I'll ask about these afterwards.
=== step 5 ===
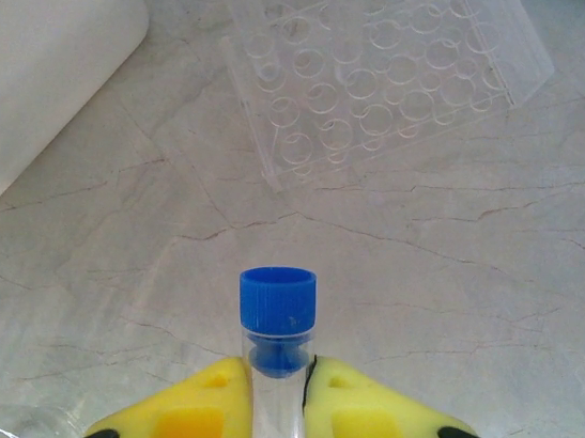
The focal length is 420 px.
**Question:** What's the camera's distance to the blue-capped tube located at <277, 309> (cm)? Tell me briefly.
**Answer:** 7.8 cm from the camera.

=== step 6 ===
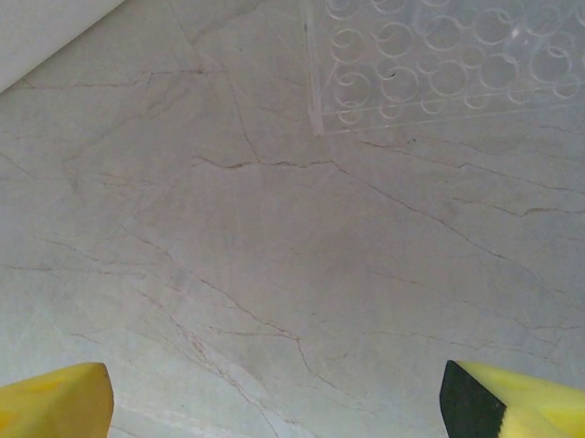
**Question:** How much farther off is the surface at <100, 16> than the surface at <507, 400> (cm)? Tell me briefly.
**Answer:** Around 14.7 cm deeper.

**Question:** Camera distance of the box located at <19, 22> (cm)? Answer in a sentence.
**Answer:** I'd say 19.1 cm.

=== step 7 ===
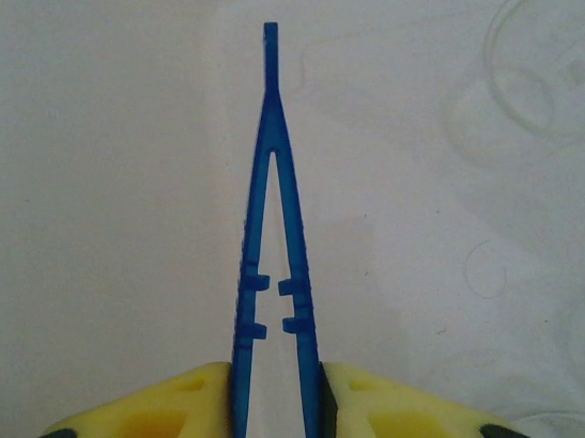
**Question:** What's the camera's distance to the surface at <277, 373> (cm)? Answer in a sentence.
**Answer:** That's 18.6 cm.

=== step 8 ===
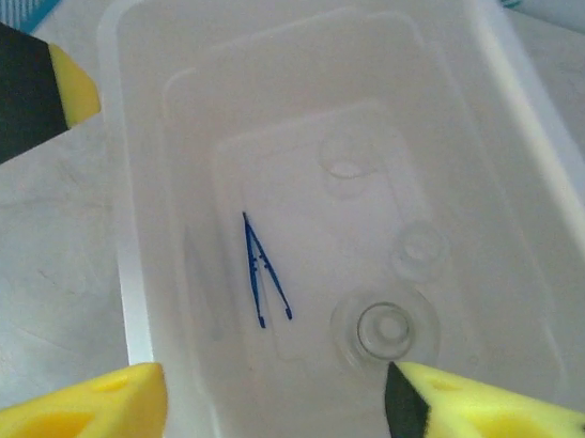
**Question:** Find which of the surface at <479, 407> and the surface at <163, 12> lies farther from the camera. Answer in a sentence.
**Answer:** That would be the surface at <163, 12>.

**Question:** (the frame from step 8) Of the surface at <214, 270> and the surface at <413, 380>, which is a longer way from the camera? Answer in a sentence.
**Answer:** The surface at <214, 270> is the farther one.

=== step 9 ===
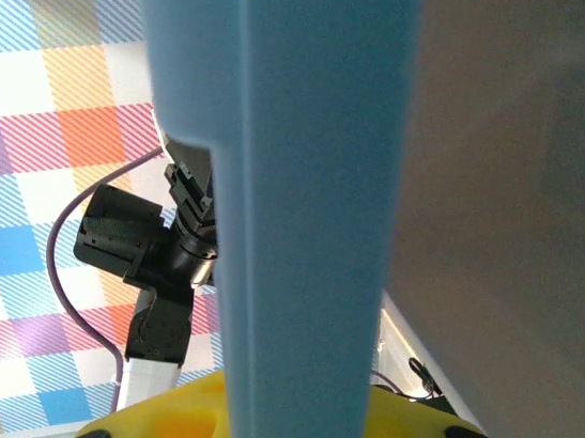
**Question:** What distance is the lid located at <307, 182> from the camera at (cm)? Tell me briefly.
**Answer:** Estimated at 3.9 cm.

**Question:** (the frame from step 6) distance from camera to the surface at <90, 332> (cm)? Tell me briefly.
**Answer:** Estimated at 20.8 cm.

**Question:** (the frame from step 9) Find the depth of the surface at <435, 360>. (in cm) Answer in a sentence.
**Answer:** I'd say 21.8 cm.

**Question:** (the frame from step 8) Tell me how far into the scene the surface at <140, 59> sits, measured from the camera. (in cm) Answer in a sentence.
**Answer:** I'd say 28.8 cm.

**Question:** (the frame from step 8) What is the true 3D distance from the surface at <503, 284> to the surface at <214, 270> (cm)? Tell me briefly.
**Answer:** About 21.0 cm apart.

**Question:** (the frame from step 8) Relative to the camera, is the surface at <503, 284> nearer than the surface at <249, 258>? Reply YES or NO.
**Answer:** YES

